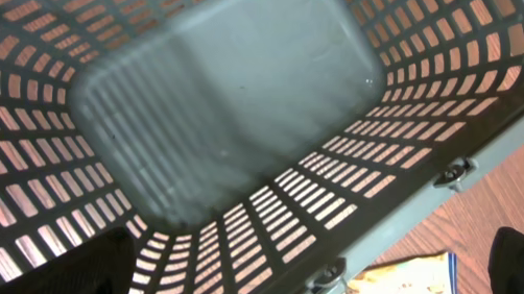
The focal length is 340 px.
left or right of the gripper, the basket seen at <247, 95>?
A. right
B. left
B.
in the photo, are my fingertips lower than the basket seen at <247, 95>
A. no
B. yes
B.
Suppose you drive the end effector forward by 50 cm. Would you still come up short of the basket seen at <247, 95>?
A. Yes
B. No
B.
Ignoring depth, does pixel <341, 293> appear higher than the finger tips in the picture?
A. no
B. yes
A.
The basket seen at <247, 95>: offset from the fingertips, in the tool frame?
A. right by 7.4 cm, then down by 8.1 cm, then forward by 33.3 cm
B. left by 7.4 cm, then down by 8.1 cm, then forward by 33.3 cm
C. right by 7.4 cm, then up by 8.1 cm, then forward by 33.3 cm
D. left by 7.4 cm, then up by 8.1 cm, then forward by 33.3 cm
B.
